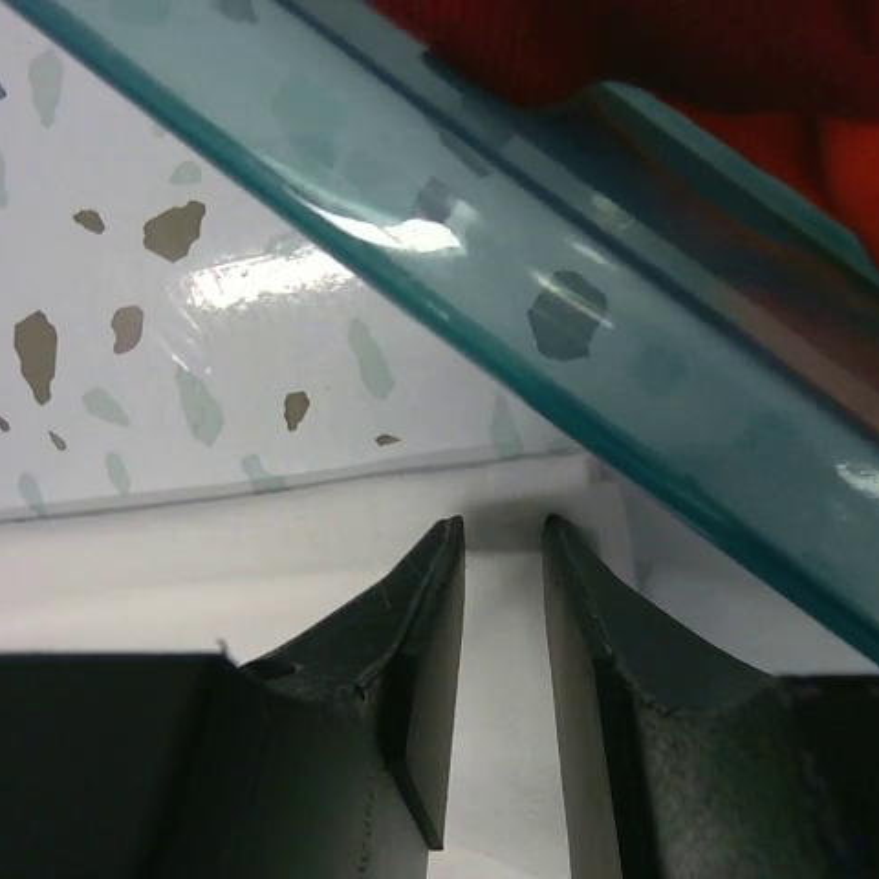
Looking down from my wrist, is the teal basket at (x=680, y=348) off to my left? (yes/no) no
